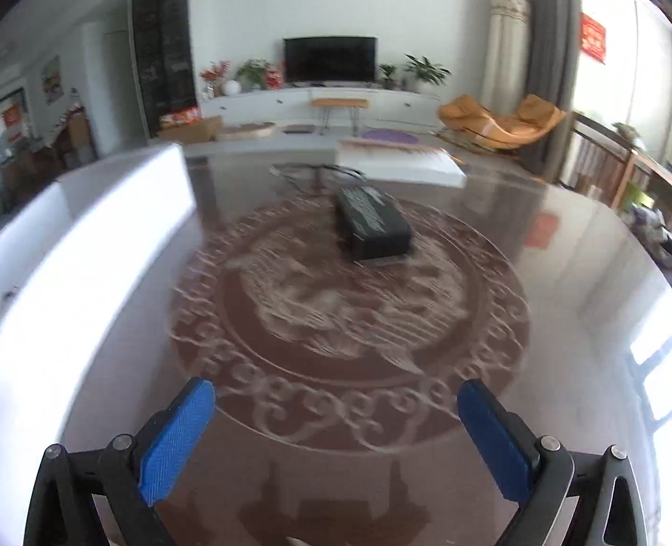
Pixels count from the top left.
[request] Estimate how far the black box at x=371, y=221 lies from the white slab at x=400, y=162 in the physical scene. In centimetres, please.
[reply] Approx. 21.2 cm
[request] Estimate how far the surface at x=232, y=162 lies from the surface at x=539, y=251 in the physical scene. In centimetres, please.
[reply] Approx. 52.5 cm
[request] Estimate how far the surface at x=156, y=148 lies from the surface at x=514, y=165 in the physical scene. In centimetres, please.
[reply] Approx. 266.7 cm
